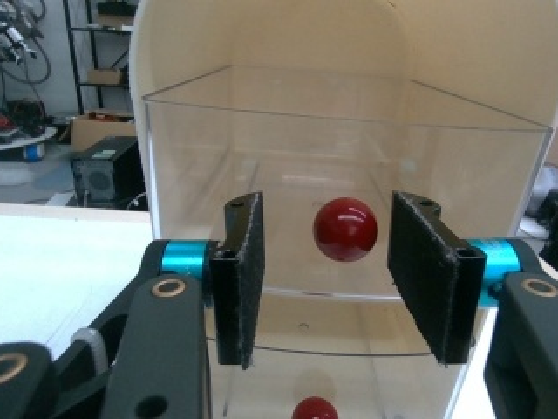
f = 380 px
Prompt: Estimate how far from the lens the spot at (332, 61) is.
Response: 24.8 centimeters

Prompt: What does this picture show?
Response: A black two-fingered gripper is held open in front of a clear box, with a shiny red ball visible between its fingers and a cluttered room behind.

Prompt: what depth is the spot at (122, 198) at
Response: 171.9 centimeters

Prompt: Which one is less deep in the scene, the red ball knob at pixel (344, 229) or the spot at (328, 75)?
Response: The red ball knob at pixel (344, 229)

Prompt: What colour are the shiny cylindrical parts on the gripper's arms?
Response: Bright blue or teal

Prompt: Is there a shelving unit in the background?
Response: Yes, there is a dark shelving unit at the upper left.

